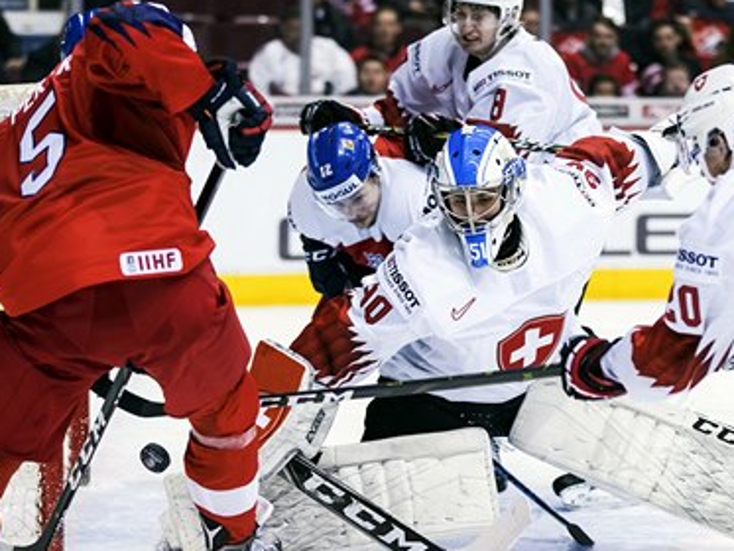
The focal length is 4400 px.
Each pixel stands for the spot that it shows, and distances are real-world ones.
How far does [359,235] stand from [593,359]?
2.11 metres

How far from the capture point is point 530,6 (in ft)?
50.2

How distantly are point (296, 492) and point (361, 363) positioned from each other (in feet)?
1.41

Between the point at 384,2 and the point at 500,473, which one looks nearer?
the point at 500,473

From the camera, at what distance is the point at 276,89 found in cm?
1481

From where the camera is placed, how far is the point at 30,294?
6.56 meters

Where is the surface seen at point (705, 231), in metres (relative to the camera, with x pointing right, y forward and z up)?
(0.49, 6.36, 0.06)

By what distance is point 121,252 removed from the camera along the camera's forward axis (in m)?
6.54

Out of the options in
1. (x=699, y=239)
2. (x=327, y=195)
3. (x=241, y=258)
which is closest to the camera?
(x=699, y=239)

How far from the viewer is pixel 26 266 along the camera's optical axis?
21.6 feet

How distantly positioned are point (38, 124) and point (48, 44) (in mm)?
7784

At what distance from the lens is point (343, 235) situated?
9126 mm

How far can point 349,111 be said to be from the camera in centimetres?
977

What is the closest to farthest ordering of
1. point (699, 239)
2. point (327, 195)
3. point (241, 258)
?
point (699, 239)
point (327, 195)
point (241, 258)

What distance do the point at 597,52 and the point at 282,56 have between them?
131 centimetres

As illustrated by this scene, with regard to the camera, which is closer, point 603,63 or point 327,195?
point 327,195

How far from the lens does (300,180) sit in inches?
369

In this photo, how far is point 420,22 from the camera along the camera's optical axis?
50.1ft

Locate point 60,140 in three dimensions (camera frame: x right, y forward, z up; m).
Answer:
(-0.47, 6.70, 0.20)

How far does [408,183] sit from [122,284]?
2092mm

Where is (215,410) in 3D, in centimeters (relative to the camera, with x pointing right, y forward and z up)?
(-24, 691, -21)

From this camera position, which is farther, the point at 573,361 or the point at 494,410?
the point at 494,410

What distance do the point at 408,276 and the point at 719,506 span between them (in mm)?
1022
